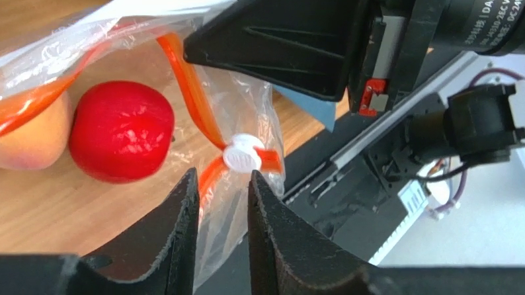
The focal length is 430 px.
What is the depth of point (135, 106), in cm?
30.3
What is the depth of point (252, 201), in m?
0.12
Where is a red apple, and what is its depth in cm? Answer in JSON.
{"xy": [121, 135], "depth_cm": 29.5}
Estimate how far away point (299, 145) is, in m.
0.48
